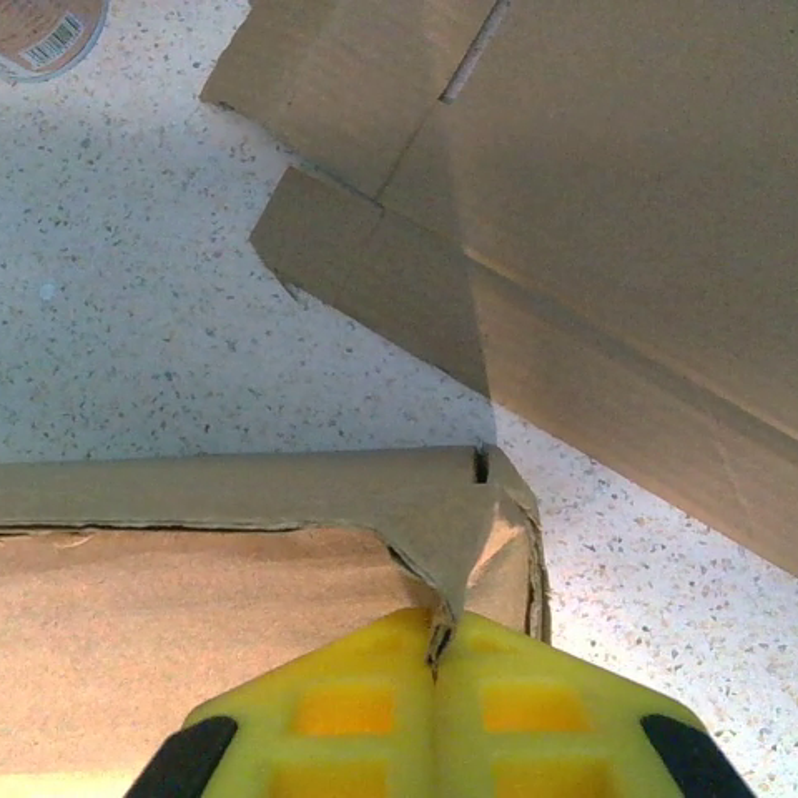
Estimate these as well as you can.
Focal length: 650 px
the can at (12, 27) left or right of hand: left
forward TCP travel left to the can at (12, 27) (centimetres): 24
